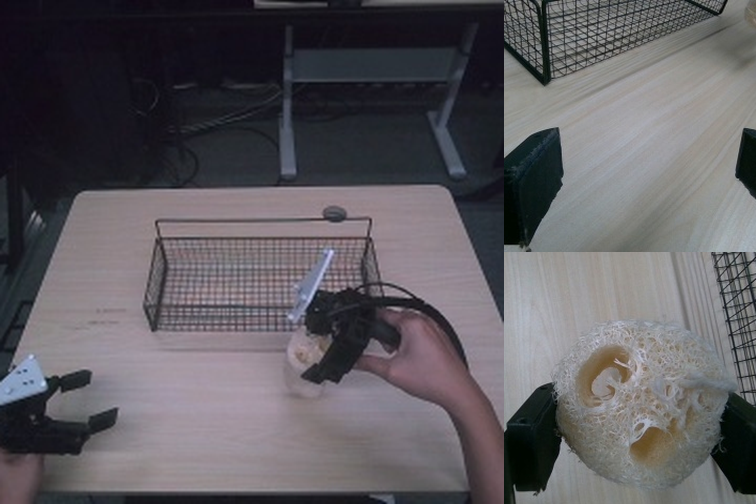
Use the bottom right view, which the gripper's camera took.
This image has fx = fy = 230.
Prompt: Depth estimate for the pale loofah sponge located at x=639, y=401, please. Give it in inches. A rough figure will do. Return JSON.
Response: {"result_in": 3}

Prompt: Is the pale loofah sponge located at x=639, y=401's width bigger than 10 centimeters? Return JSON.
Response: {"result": false}

